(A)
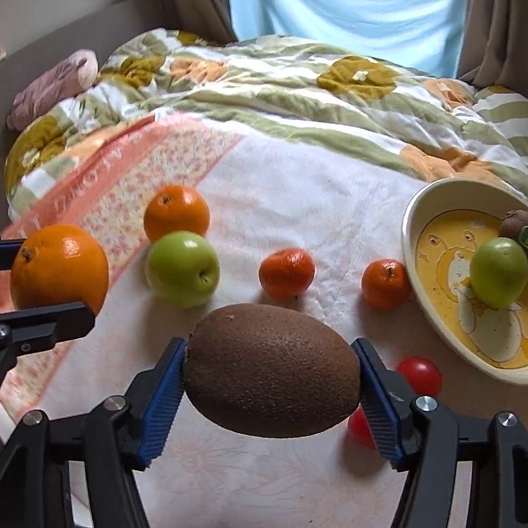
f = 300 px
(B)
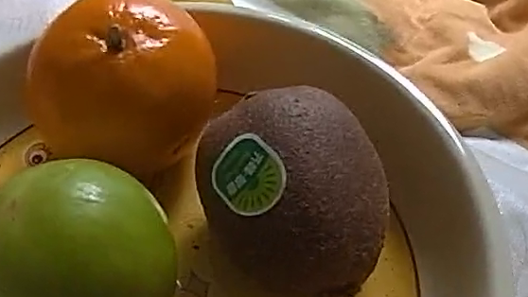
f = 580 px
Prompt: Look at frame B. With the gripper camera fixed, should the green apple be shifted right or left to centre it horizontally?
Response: right

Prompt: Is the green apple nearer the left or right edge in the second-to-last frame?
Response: left

